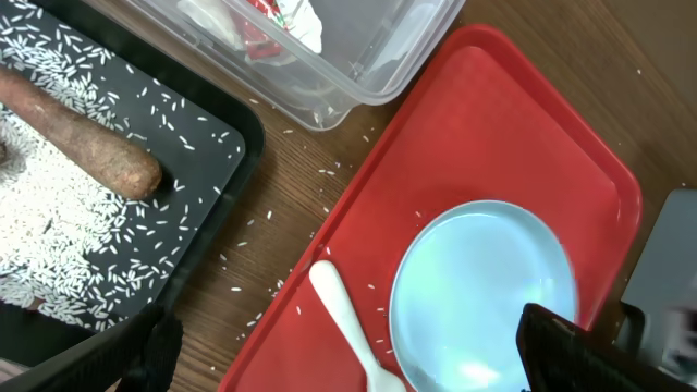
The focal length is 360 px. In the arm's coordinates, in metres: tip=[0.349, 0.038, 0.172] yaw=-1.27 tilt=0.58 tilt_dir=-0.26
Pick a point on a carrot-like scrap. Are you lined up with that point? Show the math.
Carrot-like scrap: pixel (82, 135)
Spot straight below the gripper: (267, 246)
Gap right in the image ≈ -0.115 m
Gap up in the image ≈ 0.072 m
Image right, in the arm's axes = (cos(yaw), sin(yaw)) = (cos(-1.27), sin(-1.27)) = (0.296, -0.955)
Image up, in the arm's axes = (-sin(yaw), cos(yaw)) = (0.955, 0.296)
Move = gap right × image right + gap up × image up = -0.115 × (0.296, -0.955) + 0.072 × (0.955, 0.296) = (0.035, 0.131) m
Goal = tip + move = (0.349, 0.038) + (0.035, 0.131) = (0.384, 0.169) m
Distance to move = √(0.035² + 0.131²) = 0.136 m
Lined up (within 0.02 m)? 0.136 ≥ 0.02, so no
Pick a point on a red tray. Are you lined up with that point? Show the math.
Red tray: pixel (364, 232)
Spot straight below the gripper: (267, 246)
Gap right in the image ≈ 0.079 m
Gap up in the image ≈ 0.010 m
Image right, in the arm's axes = (cos(yaw), sin(yaw)) = (cos(-1.27), sin(-1.27)) = (0.296, -0.955)
Image up, in the arm's axes = (-sin(yaw), cos(yaw)) = (0.955, 0.296)
Move = gap right × image right + gap up × image up = 0.079 × (0.296, -0.955) + 0.010 × (0.955, 0.296) = (0.033, -0.072) m
Goal = tip + move = (0.349, 0.038) + (0.033, -0.072) = (0.382, -0.034) m
Distance to move = √(0.033² + (-0.072)²) = 0.079 m
Lined up (within 0.02 m)? 0.079 ≥ 0.02, so no
